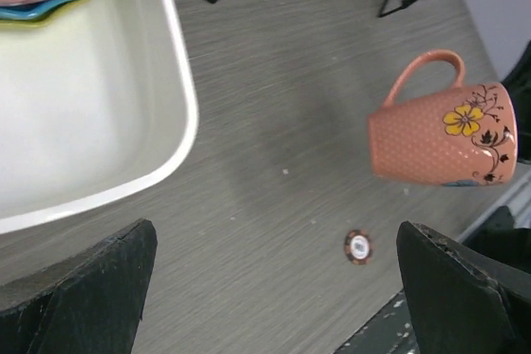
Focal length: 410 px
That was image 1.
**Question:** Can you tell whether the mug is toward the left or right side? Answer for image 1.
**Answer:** right

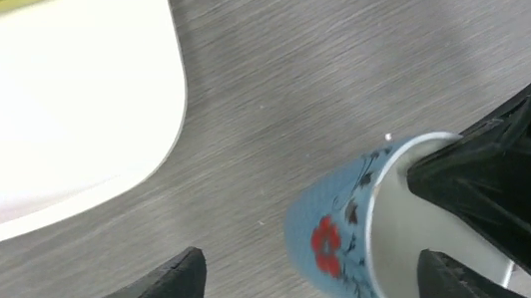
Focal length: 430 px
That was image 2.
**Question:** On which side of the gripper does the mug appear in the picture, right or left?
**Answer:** right

